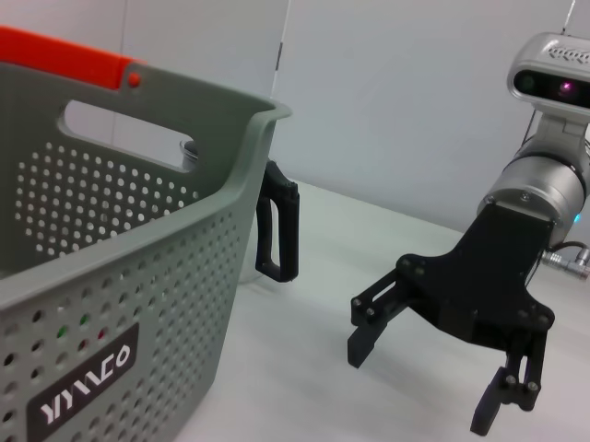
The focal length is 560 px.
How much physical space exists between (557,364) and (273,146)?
0.56 meters

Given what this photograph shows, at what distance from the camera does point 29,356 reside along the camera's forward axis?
172 millimetres

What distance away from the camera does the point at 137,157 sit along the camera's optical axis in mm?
392

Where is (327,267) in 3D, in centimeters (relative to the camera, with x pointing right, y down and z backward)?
(4.3, 4.7, -62.3)

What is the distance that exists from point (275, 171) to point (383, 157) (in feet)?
1.40

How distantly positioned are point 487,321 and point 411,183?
56.1 centimetres

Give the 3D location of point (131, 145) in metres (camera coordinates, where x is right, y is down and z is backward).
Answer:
(-0.174, -0.089, -0.623)

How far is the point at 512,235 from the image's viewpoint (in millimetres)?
385

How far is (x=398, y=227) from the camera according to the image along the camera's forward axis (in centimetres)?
81.3

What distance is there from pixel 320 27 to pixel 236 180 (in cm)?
65.5

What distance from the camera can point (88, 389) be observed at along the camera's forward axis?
207 mm

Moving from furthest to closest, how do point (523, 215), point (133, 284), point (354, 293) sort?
point (354, 293), point (523, 215), point (133, 284)

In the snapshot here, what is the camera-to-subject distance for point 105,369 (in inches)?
8.45

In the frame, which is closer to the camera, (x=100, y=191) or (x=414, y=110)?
(x=100, y=191)

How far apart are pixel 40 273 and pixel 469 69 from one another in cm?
76.3

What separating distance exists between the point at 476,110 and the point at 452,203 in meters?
0.14

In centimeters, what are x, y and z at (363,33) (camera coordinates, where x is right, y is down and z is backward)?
(11.1, -28.7, -84.4)

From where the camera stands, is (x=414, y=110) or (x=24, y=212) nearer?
(x=24, y=212)

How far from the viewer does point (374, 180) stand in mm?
901

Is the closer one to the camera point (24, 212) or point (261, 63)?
point (24, 212)

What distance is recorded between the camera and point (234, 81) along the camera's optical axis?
2.743 feet

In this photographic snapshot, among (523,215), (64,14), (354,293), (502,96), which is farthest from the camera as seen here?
(502,96)

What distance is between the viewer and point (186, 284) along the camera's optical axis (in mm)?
262
